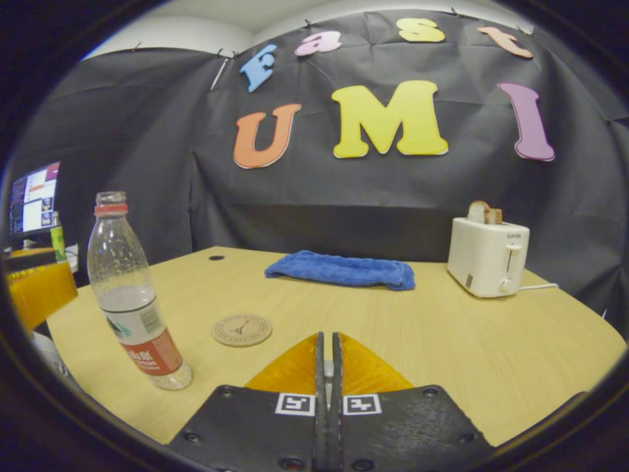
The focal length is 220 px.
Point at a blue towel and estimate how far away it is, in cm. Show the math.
Position in the image: (340, 269)
Edges: (275, 263), (414, 278)
Apparent size = √((414 − 275)² + (278 − 263)²) = 140 px
Physical size ≈ 36.3 cm
Distance from the camera = focal length × physical size ÷ apparent size = 220 × 36.3 ÷ 140 = 57.0 cm
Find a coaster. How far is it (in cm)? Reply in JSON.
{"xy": [242, 329], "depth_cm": 28.2}
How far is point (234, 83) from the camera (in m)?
0.85
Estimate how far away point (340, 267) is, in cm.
56.1
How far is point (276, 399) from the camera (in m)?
0.07
